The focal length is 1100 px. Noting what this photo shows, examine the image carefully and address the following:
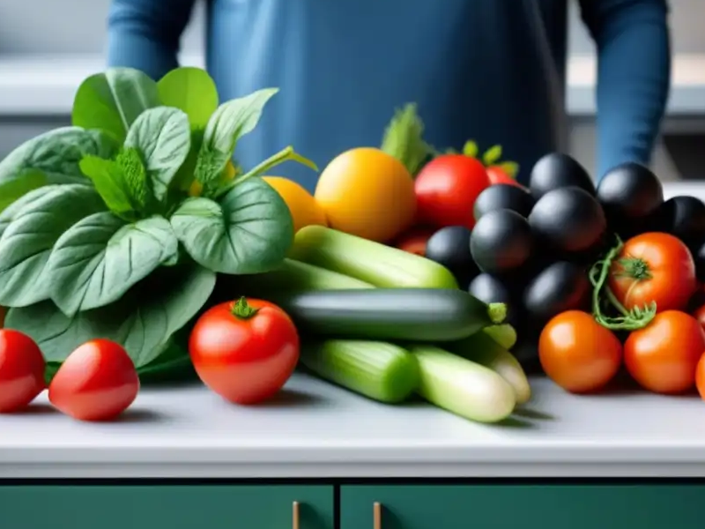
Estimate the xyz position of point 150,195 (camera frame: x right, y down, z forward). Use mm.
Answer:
(-165, -56, 901)

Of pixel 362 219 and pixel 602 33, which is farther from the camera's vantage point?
pixel 602 33

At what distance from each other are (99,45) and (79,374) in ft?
8.21

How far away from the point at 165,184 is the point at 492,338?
289mm

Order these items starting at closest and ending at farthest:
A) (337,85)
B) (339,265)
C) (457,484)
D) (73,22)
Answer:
(457,484) < (339,265) < (337,85) < (73,22)

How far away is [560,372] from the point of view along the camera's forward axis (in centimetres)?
84

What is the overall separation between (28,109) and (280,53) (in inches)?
43.8

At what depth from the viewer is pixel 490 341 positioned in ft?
2.83

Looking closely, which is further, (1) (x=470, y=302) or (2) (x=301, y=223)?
(2) (x=301, y=223)

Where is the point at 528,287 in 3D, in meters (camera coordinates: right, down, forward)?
(0.14, 0.02, 0.88)

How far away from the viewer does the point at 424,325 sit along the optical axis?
816 mm

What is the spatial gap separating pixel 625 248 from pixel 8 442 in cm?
49

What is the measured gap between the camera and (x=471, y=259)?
0.91 metres

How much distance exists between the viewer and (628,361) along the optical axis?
2.77 feet

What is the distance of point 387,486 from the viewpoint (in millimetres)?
743

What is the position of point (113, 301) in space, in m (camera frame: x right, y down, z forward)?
(-0.19, 0.03, 0.88)

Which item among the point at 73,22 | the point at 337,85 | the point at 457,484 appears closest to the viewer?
the point at 457,484

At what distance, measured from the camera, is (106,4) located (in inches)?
122

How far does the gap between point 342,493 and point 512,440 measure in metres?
0.12

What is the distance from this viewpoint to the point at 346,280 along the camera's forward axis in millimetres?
914

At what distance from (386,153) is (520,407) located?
34 cm

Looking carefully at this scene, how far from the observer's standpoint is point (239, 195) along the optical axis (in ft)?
2.89

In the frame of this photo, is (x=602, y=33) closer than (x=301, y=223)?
No
